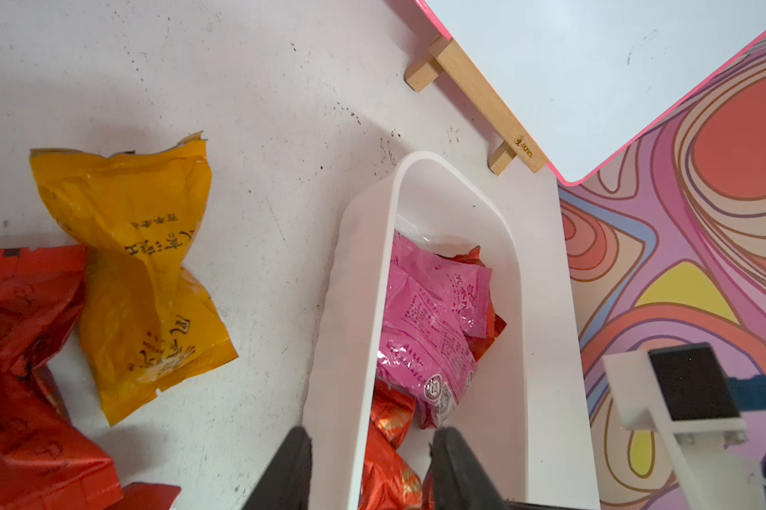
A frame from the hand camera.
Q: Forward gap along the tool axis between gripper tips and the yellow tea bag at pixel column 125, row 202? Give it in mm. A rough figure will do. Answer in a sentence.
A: I'd say 59 mm.
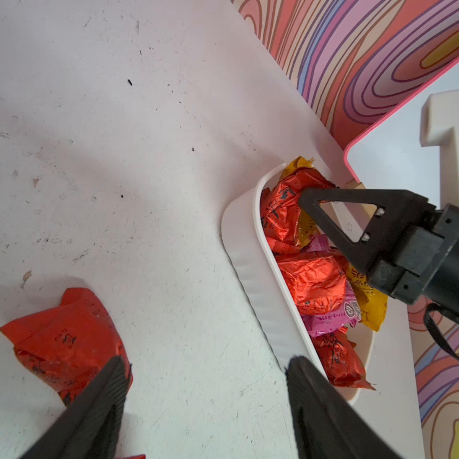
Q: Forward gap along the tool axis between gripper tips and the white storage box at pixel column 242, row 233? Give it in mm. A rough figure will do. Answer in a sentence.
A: I'd say 167 mm.
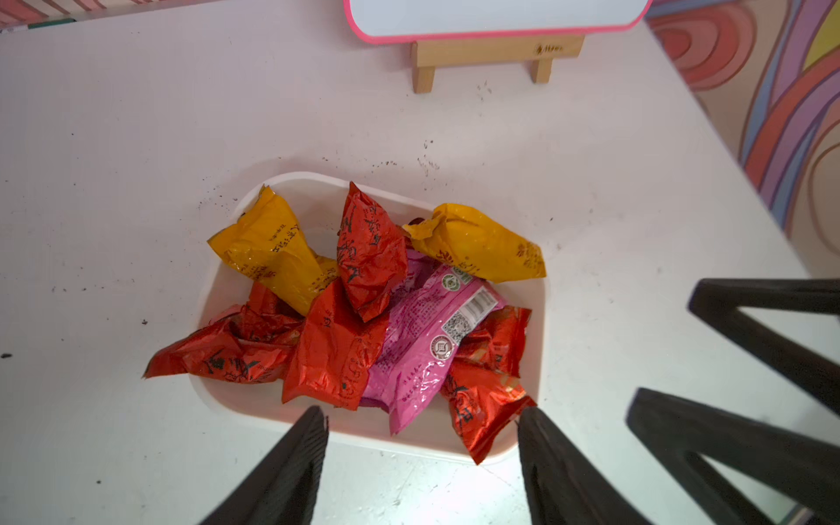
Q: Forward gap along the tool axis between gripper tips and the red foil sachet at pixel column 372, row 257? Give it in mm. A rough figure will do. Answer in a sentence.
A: I'd say 112 mm.
